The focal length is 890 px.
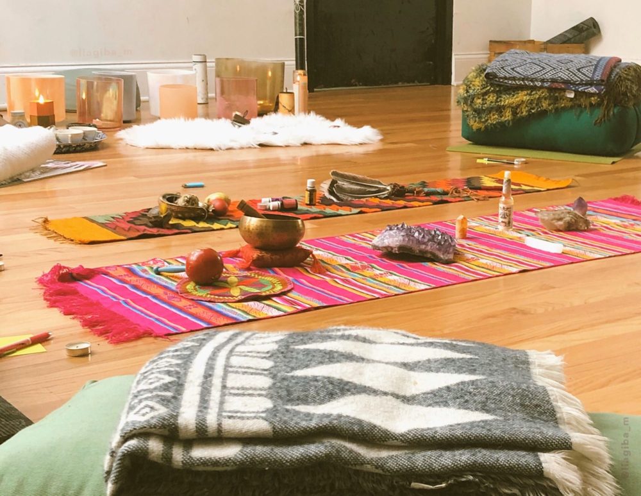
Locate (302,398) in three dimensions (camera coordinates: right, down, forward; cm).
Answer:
(-2, 16, 96)

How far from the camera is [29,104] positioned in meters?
4.14

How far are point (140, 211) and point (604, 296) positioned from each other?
141 cm

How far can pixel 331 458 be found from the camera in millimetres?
889

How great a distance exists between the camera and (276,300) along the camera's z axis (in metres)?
1.90

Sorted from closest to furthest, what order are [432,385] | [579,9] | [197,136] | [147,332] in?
[432,385] < [147,332] < [197,136] < [579,9]

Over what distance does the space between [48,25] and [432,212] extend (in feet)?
11.7

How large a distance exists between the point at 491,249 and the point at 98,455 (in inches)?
59.0

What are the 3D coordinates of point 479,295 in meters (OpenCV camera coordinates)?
(0.35, 0.10, 1.97)

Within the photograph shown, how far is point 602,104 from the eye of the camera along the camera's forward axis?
11.9 ft

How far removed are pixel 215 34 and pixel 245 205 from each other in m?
4.21

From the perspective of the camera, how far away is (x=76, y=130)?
391 cm

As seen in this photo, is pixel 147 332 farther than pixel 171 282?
No

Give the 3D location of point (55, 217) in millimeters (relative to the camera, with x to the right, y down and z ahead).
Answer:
(-795, -90, 2670)

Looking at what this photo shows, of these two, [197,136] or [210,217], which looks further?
[197,136]

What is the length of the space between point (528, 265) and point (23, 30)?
13.6ft

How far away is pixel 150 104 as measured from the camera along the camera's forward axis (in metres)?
5.07

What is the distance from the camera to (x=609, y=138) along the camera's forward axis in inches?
146

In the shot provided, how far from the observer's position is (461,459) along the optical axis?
0.88 meters

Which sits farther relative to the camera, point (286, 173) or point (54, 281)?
point (286, 173)

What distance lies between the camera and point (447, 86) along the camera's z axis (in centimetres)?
704

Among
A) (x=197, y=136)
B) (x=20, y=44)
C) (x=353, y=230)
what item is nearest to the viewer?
(x=353, y=230)

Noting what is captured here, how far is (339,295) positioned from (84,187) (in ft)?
5.01
